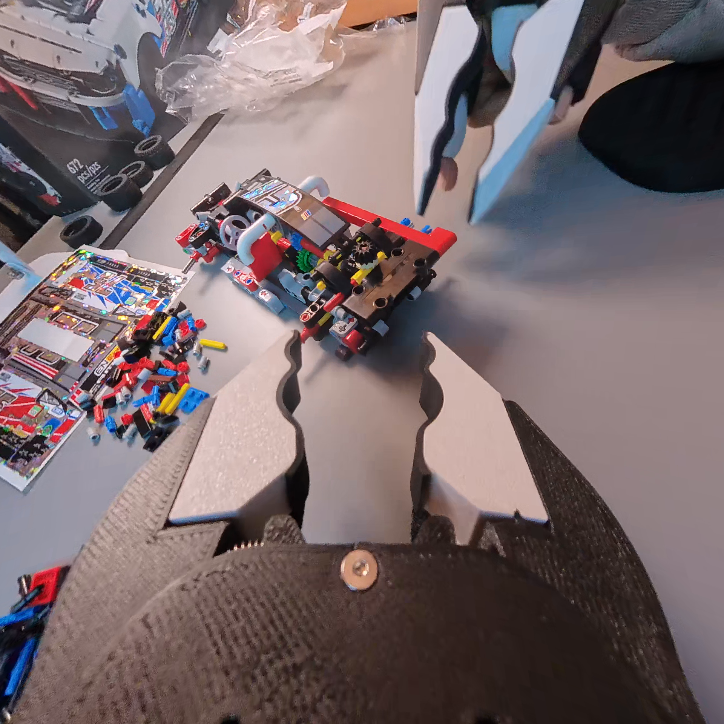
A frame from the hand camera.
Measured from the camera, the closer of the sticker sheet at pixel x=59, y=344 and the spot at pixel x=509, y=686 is the spot at pixel x=509, y=686.
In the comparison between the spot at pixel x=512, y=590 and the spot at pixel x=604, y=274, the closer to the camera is the spot at pixel x=512, y=590.
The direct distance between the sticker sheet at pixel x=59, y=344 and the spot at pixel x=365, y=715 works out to 36.3 centimetres.
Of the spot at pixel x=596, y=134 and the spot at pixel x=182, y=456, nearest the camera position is the spot at pixel x=182, y=456.
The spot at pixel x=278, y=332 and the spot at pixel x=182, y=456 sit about 16.1 centimetres from each other.
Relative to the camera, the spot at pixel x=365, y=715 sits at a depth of 3.7 centimetres.
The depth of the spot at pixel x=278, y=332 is 22.7 centimetres.
